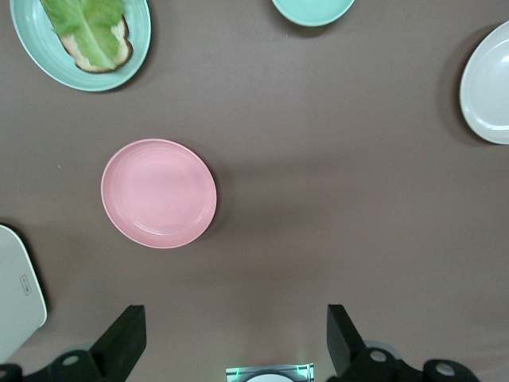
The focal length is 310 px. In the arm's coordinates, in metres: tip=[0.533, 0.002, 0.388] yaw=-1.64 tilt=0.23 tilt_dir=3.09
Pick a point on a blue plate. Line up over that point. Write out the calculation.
Blue plate: pixel (305, 12)
Where the gripper would land: (249, 158)
Offset right in the picture ≈ 0.088 m
Offset up in the picture ≈ 0.223 m
Picture right, in the arm's axes = (cos(yaw), sin(yaw)) = (cos(-1.64), sin(-1.64)) = (-0.069, -0.998)
Picture up, in the arm's axes = (-sin(yaw), cos(yaw)) = (0.998, -0.069)
Move = offset right × picture right + offset up × picture up = 0.088 × (-0.069, -0.998) + 0.223 × (0.998, -0.069) = (0.216, -0.103) m
Target = tip + move = (0.533, 0.002) + (0.216, -0.103) = (0.749, -0.101) m
Distance to move = √(0.216² + (-0.103)²) = 0.239 m
Lined up before moving (within 0.02 m)? 0.239 ≥ 0.02, so no
